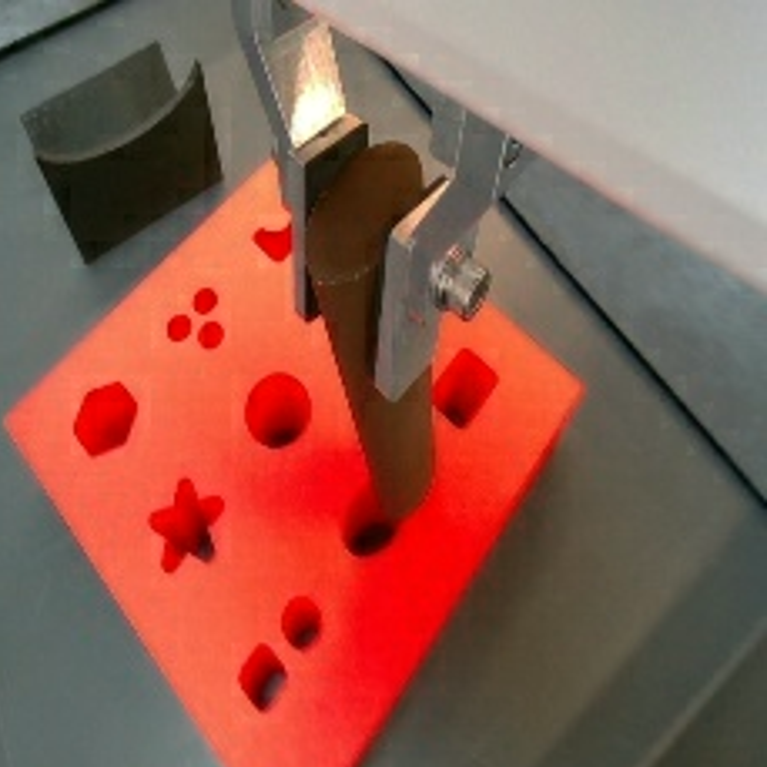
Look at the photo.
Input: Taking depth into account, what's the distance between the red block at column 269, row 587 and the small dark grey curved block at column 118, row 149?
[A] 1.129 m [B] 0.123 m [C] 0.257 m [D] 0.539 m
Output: C
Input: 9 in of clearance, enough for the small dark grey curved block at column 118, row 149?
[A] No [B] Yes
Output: B
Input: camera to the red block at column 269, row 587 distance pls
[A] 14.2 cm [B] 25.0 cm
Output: B
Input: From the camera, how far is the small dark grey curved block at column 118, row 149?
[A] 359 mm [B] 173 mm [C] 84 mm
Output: A
